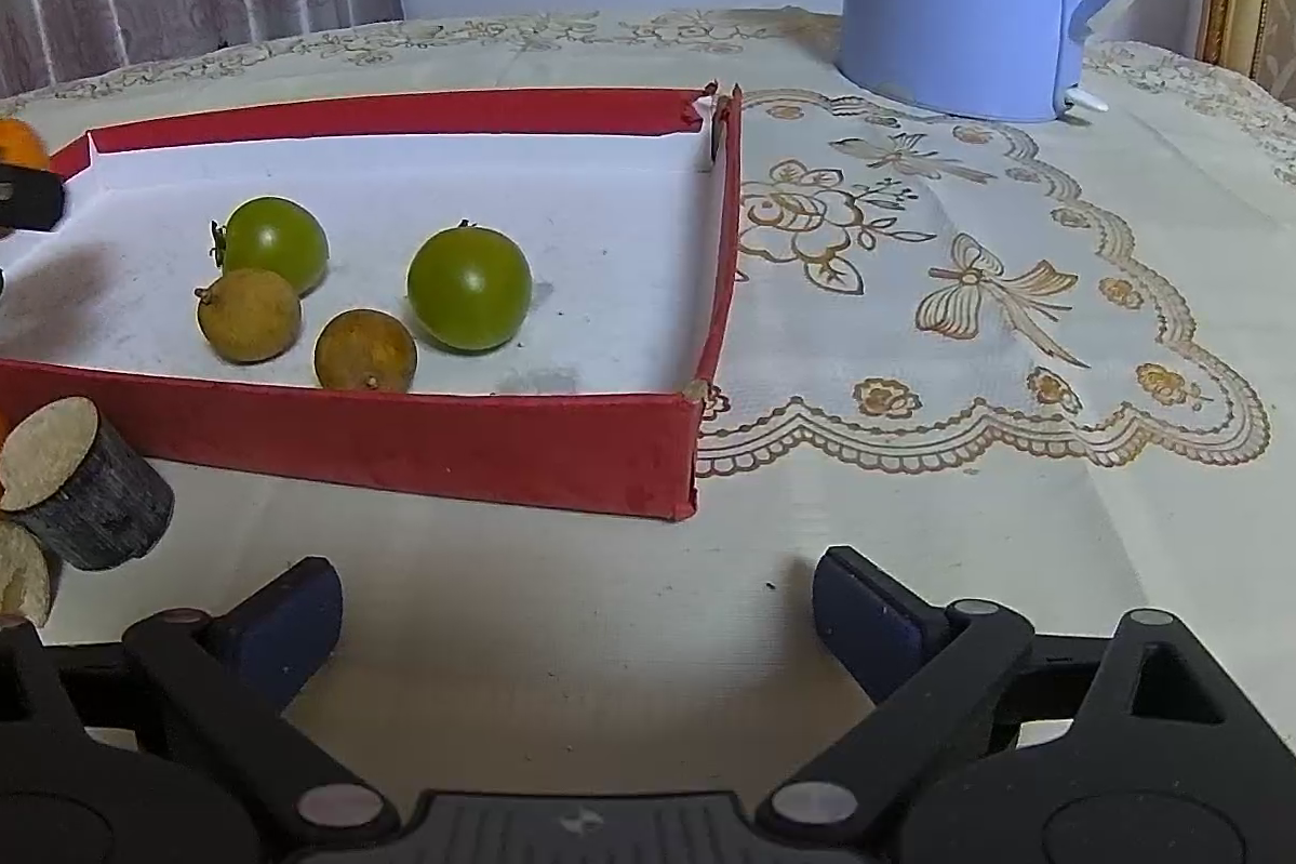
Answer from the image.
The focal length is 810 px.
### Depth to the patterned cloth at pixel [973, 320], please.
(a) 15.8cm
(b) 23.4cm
(b)

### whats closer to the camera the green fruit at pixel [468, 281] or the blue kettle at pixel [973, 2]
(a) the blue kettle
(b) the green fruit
(b)

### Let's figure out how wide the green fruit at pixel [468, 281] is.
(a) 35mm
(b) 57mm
(a)

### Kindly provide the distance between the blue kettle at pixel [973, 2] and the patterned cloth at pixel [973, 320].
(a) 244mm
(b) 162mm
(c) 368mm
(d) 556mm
(a)

